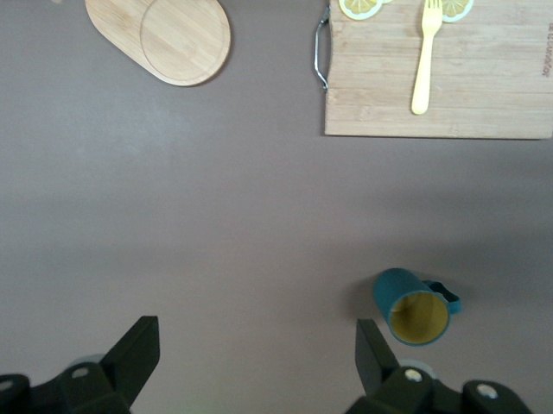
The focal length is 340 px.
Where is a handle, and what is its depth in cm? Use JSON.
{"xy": [421, 94], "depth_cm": 46.7}
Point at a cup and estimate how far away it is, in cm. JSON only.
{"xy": [417, 308], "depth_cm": 52.0}
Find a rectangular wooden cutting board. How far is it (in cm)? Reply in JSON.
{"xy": [492, 71], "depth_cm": 46.8}
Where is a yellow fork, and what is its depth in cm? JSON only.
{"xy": [429, 30], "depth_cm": 45.1}
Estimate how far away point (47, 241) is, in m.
0.534
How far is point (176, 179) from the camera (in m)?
0.515
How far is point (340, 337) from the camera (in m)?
0.555
